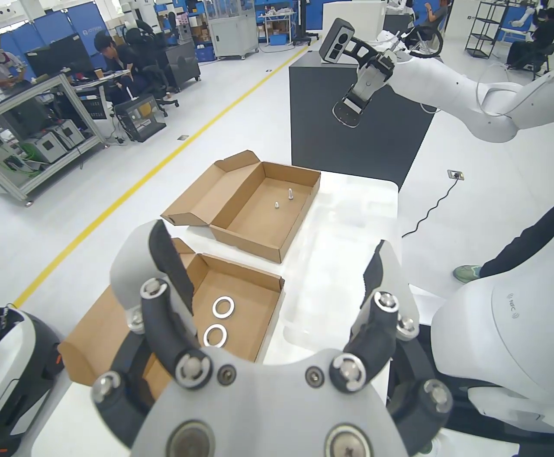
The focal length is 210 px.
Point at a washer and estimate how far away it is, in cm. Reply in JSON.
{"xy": [214, 326], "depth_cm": 44.2}
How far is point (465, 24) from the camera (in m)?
3.806
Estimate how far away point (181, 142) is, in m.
2.536
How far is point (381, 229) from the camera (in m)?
0.571
